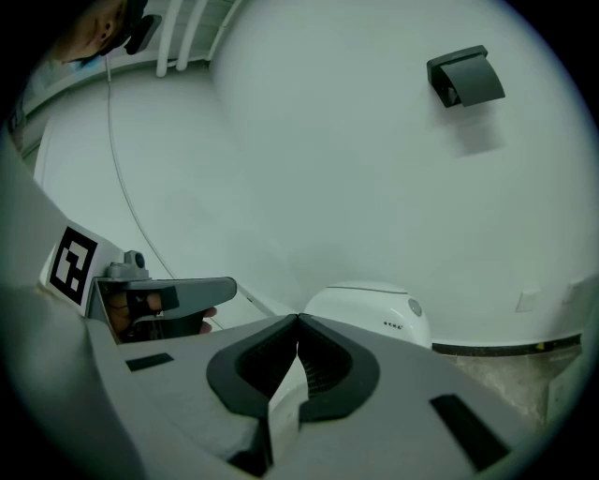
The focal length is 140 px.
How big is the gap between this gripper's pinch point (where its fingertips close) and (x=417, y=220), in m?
0.508

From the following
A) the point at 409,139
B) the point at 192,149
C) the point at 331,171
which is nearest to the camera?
the point at 409,139

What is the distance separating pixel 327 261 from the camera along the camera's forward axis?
2.553 ft

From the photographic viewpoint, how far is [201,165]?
74.4cm

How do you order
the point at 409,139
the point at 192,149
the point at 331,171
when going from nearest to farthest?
the point at 409,139, the point at 331,171, the point at 192,149

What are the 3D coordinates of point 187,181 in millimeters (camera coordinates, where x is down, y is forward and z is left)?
(-351, 685, 681)

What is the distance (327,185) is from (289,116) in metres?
0.382

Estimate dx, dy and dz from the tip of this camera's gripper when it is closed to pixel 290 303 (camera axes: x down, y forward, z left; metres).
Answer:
(0.438, 0.921, 0.066)

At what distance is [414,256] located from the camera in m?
0.442

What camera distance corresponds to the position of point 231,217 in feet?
2.765

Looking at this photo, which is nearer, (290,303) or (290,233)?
(290,233)

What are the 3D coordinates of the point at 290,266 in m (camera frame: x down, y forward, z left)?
(0.209, 1.065, 0.073)

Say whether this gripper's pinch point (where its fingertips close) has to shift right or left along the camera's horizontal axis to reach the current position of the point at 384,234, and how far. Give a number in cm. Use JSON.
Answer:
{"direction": "right", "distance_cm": 33.3}

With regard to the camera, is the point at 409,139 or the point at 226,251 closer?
the point at 409,139

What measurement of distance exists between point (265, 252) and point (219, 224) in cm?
35.3

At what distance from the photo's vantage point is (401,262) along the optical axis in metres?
0.487

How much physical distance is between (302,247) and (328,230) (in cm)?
24.5

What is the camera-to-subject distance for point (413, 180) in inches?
13.98

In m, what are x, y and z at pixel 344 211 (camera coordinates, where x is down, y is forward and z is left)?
(-0.119, 0.580, -0.191)

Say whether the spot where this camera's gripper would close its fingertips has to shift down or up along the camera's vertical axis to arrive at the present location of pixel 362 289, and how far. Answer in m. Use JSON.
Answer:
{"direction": "down", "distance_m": 0.083}

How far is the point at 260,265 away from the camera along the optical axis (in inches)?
36.35

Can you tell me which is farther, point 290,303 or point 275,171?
point 290,303

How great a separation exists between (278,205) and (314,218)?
286 mm

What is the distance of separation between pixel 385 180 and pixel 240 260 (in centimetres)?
85.6

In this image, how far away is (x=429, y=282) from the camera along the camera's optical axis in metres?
0.425

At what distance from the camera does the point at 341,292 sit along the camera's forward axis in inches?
15.50

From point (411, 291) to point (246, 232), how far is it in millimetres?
960
